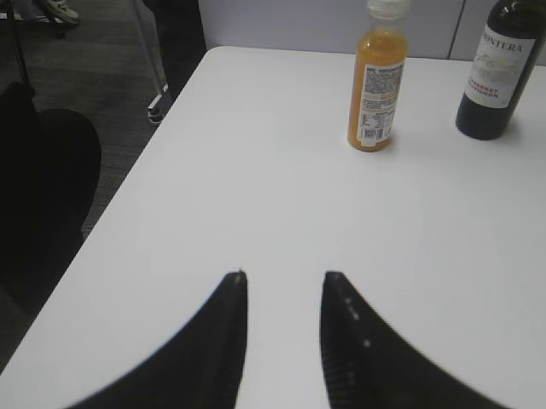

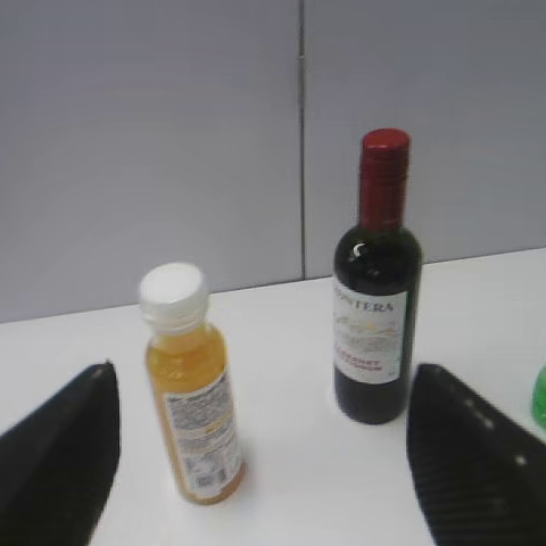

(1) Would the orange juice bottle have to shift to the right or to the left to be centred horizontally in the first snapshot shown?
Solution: left
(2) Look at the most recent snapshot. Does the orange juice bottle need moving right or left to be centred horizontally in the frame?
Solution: right
